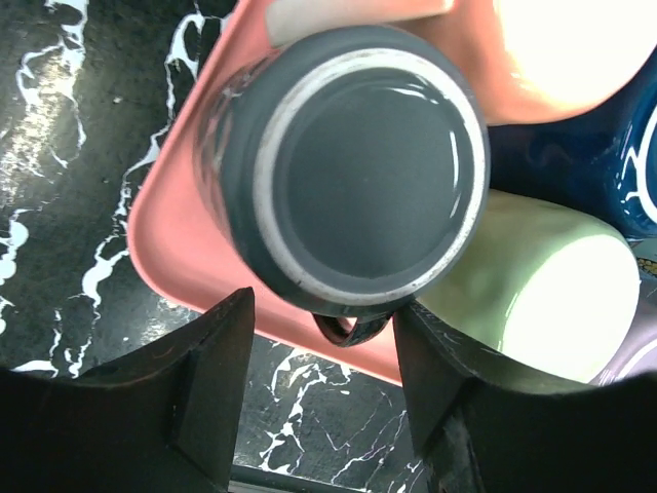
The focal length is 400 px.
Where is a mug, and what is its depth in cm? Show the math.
Location: (343, 144)
Edges: (243, 259), (457, 70)
Size in pixels = √((457 − 243)² + (259 − 70)²) = 286 px
True size ≈ 7.7 cm
Distance from the camera = focal length × true size / size in pixels = 400 × 7.7 / 286 = 10.8 cm
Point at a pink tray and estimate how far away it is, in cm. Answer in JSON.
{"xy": [183, 257], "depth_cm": 18.1}
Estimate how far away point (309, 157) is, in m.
0.100
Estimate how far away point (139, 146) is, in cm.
16.5
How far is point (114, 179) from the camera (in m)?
0.166
